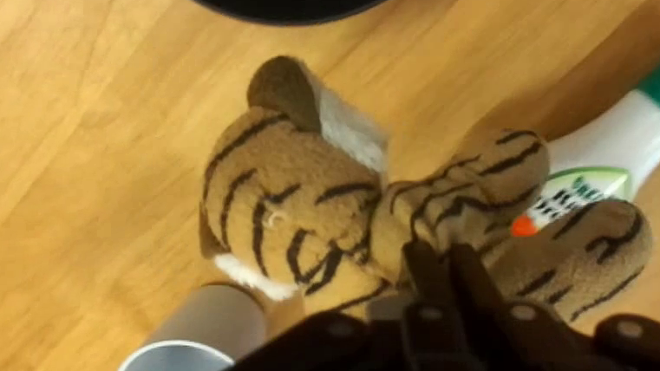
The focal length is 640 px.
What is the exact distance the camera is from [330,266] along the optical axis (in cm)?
17.5

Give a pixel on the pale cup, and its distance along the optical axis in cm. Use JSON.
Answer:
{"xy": [186, 360], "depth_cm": 36.3}

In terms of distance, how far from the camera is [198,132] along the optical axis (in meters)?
0.36

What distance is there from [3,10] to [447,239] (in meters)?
0.30

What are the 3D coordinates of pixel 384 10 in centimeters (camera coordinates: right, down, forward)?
(2.8, -9.0, 33.4)

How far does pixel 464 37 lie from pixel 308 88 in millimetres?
174

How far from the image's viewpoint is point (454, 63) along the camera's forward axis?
34.0cm

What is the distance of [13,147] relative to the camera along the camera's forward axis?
14.86 inches

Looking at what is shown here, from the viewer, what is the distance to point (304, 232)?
0.18m

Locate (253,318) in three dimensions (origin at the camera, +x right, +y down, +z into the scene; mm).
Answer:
(-46, 80, 377)

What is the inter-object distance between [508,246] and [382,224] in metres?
0.03

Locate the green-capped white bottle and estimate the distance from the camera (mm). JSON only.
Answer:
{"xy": [627, 137], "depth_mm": 311}

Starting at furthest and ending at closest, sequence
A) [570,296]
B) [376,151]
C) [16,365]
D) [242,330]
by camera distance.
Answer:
[16,365]
[242,330]
[376,151]
[570,296]

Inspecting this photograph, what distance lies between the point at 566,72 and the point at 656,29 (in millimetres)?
46

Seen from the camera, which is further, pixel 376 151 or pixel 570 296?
pixel 376 151

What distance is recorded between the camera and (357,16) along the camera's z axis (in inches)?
13.24

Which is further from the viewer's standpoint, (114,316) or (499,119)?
(114,316)

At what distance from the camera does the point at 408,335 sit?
4.64 inches

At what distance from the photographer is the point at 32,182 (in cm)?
38.4
